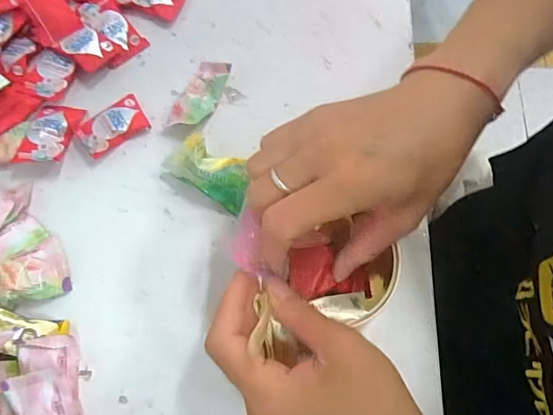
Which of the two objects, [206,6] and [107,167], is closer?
[107,167]

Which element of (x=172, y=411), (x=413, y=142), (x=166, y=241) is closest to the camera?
(x=413, y=142)

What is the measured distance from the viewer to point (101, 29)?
378mm

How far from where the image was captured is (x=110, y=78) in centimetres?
37.3

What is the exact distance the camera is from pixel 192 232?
330 millimetres

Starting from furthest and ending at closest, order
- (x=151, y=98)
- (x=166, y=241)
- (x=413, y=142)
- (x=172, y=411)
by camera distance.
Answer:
(x=151, y=98), (x=166, y=241), (x=172, y=411), (x=413, y=142)

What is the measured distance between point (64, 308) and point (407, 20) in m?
0.345

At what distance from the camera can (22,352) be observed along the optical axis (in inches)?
11.31

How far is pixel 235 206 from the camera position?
1.072ft

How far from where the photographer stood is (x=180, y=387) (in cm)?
29.7

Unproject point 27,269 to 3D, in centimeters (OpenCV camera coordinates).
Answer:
(-16.4, 4.1, 30.6)

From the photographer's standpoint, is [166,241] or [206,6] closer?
[166,241]

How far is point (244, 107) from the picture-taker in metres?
0.364

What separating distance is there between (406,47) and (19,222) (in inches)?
12.75

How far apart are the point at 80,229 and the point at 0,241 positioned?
5.1 cm

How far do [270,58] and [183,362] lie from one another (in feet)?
0.798

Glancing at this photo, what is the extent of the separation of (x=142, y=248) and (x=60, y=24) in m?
0.197

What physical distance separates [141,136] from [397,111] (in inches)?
7.84

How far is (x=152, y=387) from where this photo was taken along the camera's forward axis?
297 millimetres

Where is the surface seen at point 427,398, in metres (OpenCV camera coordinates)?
(0.093, 0.117, 0.285)

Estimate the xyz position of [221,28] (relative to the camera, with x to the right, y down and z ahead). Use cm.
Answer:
(-4.6, -15.0, 39.0)

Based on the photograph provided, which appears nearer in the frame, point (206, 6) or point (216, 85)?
point (216, 85)

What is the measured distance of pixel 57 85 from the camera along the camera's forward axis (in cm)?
36.2
